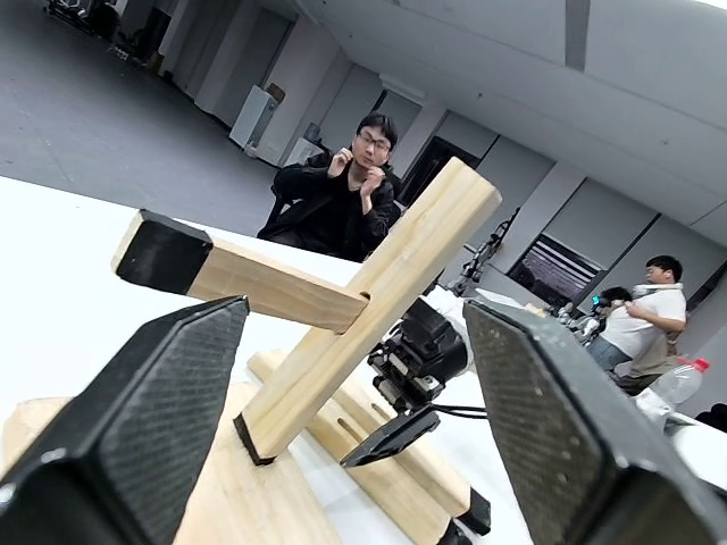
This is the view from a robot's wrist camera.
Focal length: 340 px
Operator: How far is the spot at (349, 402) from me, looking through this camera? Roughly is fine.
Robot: Around 0.34 meters.
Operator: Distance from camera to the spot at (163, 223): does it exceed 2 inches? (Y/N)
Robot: Y
